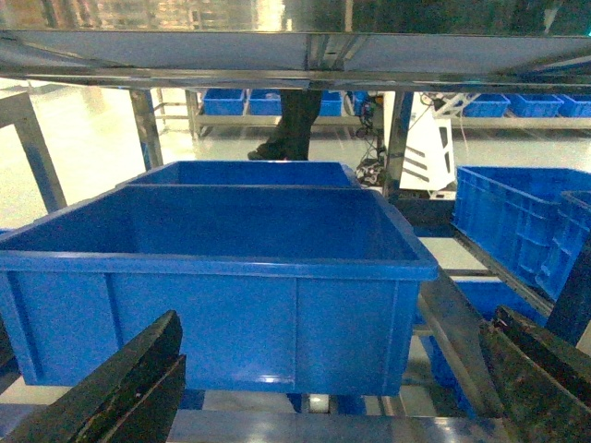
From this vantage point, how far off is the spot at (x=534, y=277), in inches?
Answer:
26 in
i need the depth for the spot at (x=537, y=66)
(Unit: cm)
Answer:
38 cm
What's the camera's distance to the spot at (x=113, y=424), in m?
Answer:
0.07 m
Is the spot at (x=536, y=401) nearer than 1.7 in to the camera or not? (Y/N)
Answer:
N
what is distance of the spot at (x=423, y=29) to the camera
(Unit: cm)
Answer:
19 cm
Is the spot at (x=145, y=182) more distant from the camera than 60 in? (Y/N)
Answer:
N
